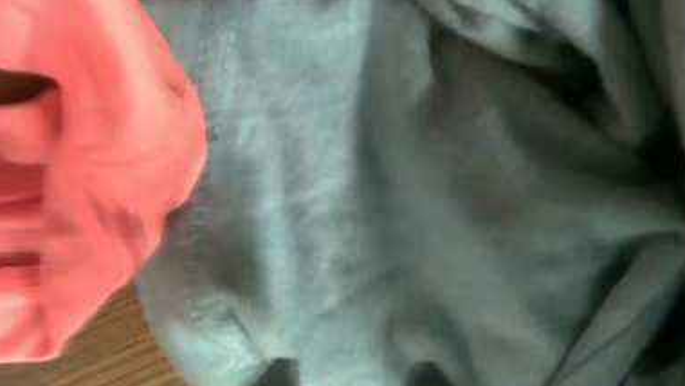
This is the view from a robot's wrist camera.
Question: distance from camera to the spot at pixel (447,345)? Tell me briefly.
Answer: The spot at pixel (447,345) sits about 0.135 metres away.

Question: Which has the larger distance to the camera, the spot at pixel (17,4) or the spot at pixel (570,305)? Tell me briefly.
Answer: It would be the spot at pixel (570,305).

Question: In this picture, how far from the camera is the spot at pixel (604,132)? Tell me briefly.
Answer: About 0.112 metres from the camera.

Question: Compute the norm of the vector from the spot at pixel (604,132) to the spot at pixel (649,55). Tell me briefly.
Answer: Roughly 0.019 metres.

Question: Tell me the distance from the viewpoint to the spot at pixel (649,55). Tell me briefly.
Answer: The spot at pixel (649,55) sits about 0.097 metres away.

